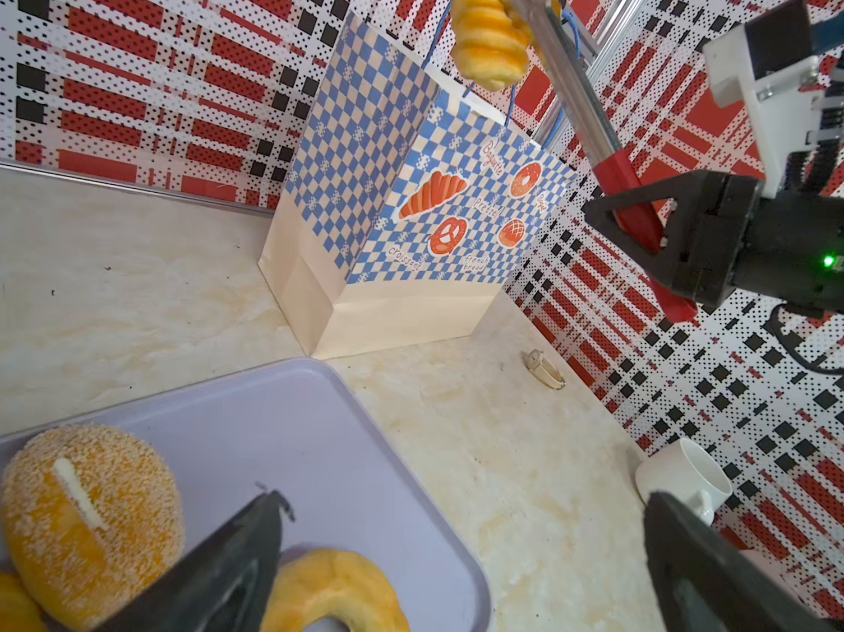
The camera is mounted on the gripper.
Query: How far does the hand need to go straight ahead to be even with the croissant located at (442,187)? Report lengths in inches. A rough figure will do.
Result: Counting only the direction the gripper points, the croissant located at (442,187) is ahead of the jaw tips by 11in.
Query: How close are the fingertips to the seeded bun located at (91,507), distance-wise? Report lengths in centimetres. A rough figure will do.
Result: Straight-line range from the fingertips to the seeded bun located at (91,507): 20cm.
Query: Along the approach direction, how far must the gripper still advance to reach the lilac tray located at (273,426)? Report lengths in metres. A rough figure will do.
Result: The approach depth from the fingertips to the lilac tray located at (273,426) is about 0.18m.
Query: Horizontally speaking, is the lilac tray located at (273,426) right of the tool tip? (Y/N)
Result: N
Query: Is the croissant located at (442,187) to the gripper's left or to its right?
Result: From the hand's current position, the croissant located at (442,187) is to the left.
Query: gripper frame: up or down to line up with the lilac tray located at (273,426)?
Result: For pointing at the lilac tray located at (273,426), the required vertical shift in the end effector's frame is down.
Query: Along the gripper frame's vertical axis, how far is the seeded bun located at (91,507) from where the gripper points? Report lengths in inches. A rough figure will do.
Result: For the arm to point straight at the seeded bun located at (91,507), its up/down shift in the tool frame is 3in down.
